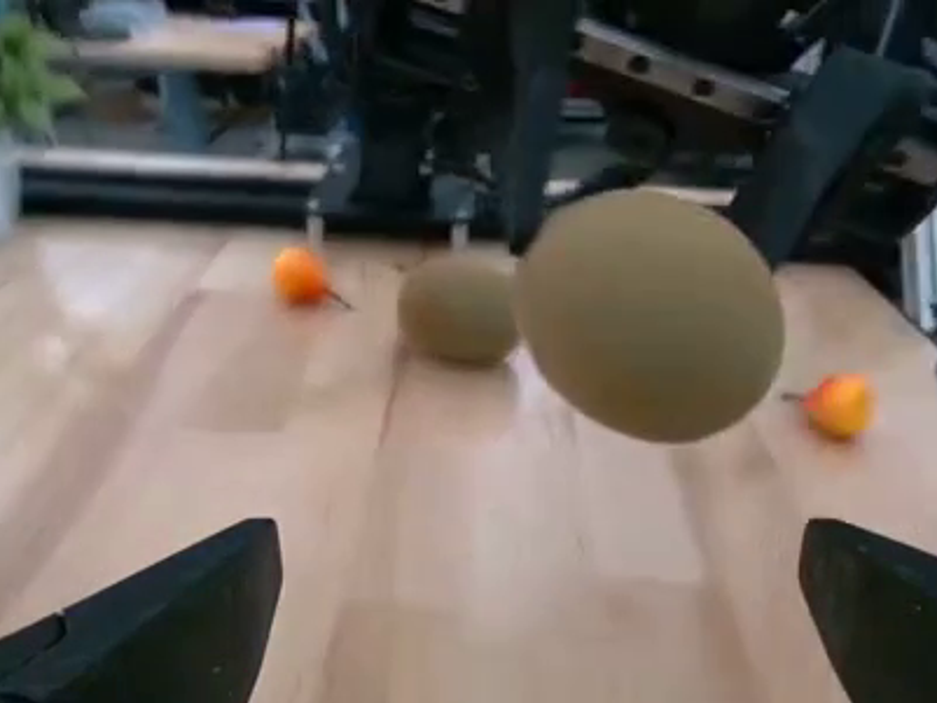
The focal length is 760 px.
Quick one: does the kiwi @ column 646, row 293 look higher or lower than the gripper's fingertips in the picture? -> higher
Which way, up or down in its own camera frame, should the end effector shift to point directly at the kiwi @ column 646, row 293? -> up
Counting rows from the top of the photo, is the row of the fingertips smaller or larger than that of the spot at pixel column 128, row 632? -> smaller
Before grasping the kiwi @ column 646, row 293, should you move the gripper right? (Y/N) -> Y
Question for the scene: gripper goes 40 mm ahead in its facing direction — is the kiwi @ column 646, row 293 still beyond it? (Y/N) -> Y
